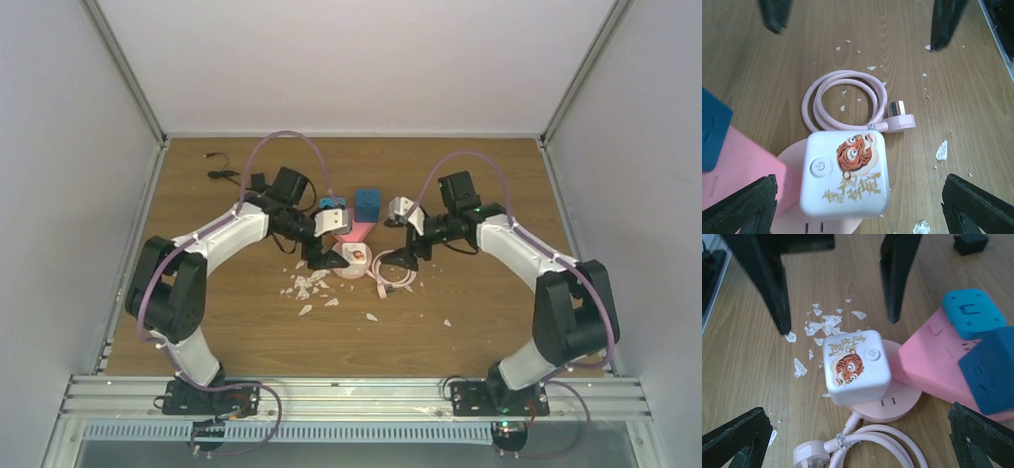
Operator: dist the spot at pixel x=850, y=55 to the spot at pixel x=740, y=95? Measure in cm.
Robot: 16.2 centimeters
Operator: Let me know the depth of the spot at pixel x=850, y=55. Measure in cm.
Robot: 29.0 centimeters
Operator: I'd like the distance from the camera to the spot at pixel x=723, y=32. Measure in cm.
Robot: 29.2 centimeters
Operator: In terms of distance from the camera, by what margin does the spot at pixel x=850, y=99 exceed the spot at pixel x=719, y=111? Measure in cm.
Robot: 9.4 centimeters
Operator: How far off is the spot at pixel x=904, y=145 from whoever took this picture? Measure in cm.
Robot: 23.4 centimeters
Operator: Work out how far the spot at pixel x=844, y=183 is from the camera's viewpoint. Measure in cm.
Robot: 12.0 centimeters
